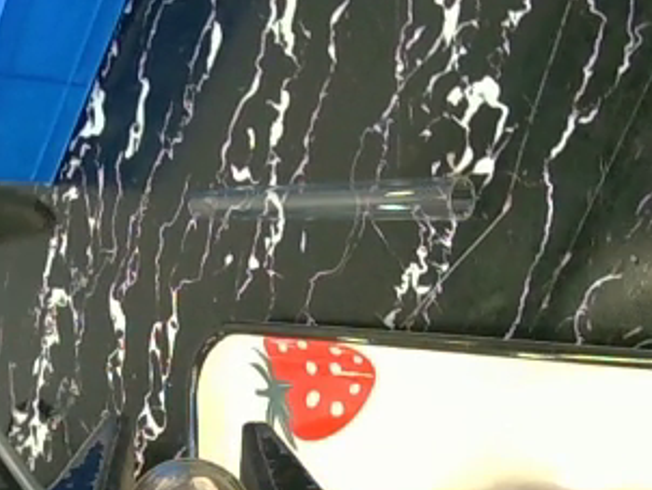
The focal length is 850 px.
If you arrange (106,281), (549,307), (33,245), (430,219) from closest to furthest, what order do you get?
(549,307), (430,219), (106,281), (33,245)

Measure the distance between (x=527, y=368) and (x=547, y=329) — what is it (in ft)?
0.06

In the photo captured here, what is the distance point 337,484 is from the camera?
411 millimetres

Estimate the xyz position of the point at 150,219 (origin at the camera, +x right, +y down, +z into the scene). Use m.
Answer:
(-0.112, -0.016, 0.532)

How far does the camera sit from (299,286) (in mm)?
439

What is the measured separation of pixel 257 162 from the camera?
1.516ft

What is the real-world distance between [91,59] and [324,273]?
0.25 m

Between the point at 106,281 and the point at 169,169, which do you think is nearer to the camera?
the point at 169,169

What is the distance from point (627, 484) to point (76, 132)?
43.3 cm

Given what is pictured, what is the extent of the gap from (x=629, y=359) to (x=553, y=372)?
0.03 m

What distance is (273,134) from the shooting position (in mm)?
454

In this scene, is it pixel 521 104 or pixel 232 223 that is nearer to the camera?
pixel 521 104

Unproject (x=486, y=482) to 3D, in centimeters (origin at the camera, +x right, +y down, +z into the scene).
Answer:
(6.6, 9.8, 35.5)

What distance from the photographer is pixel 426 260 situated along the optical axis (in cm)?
38.4

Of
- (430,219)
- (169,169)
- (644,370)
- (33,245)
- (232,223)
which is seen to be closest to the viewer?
(644,370)

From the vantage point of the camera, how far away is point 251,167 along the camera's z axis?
466 millimetres

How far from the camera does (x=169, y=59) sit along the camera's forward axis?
1.699 feet

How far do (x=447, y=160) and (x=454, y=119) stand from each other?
1.7cm

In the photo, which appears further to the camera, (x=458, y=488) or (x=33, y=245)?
(x=33, y=245)

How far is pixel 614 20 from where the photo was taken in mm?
331

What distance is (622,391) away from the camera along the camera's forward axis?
31.2cm

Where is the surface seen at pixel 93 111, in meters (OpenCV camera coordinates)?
(-0.161, -0.093, 0.578)

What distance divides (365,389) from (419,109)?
12.9 centimetres
